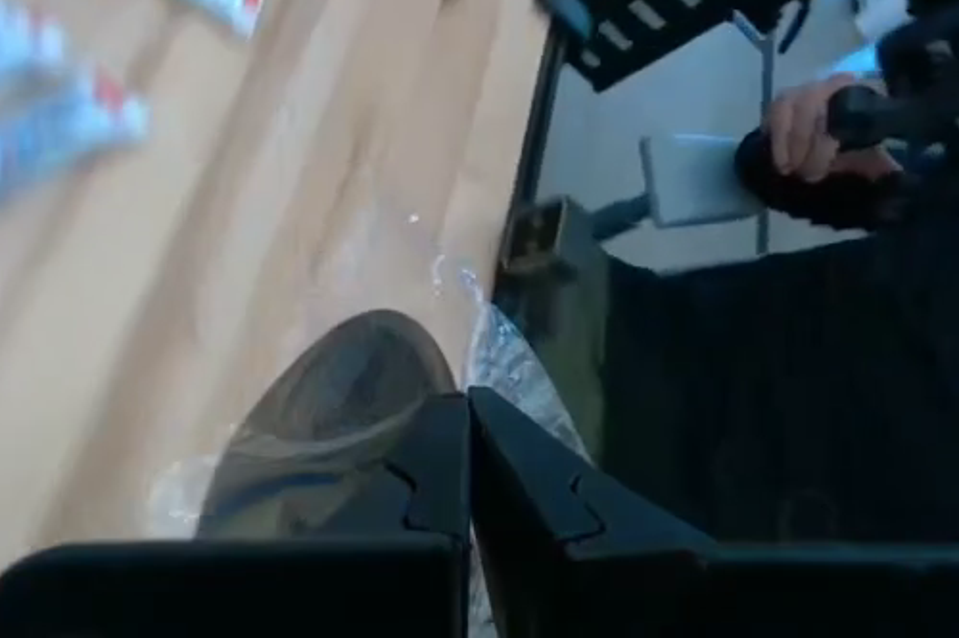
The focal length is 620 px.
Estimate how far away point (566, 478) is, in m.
0.072
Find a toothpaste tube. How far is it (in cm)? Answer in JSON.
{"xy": [0, 158], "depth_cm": 25.0}
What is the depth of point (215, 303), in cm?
28.8
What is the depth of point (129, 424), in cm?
25.9
